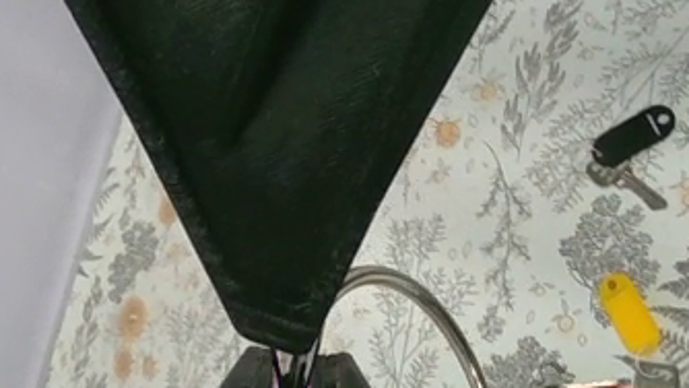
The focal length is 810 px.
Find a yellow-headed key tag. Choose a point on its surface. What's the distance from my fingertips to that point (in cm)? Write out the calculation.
Where the fingertips would meet: pixel (288, 367), depth ~ 14.9 cm
Yellow-headed key tag: pixel (630, 316), depth ~ 44.0 cm
Forward = object depth - fingertip depth = 44.0 - 14.9 = 29.1 cm
Right of the fingertips ~ 18.1 cm
Down from the fingertips ~ 0.9 cm
Straight-line distance = sqrt(forward**2 + right**2 + down**2) = sqrt(29.1**2 + 18.1**2 + 0.9**2) = 34.3 cm
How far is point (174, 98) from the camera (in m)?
0.11
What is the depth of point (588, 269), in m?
0.46
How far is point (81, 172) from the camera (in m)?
0.82
